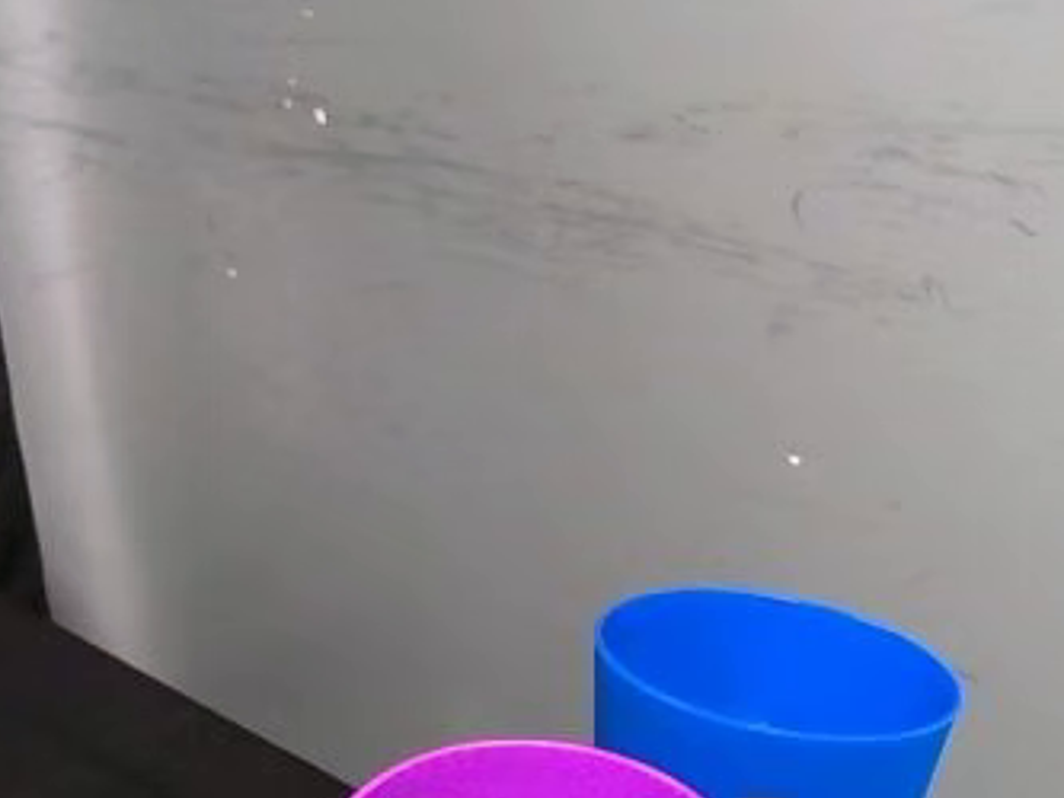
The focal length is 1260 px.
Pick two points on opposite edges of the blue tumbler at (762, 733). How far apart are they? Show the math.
Actual size ≈ 6.1 cm
Edge pixels: (595, 670), (926, 796)
Size in the image = √((926 − 595)² + (796 − 670)²) = 354 px
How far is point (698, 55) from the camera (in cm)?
60.5
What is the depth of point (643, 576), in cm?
72.5
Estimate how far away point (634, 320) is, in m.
0.674
